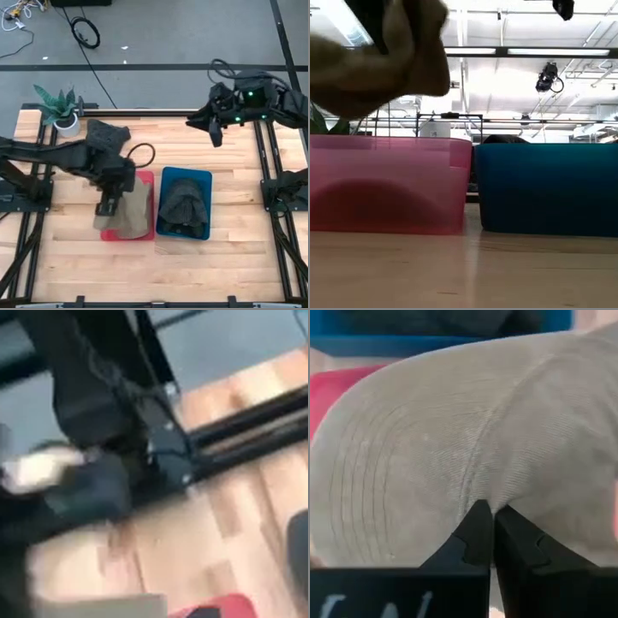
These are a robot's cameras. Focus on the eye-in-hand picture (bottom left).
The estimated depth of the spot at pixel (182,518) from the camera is 0.706 meters.
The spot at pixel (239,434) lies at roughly 0.768 meters from the camera.
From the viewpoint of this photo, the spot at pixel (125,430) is 0.688 meters away.
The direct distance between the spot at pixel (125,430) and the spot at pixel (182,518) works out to 0.116 meters.
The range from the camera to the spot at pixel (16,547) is 0.351 meters.
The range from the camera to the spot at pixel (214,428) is 0.782 meters.
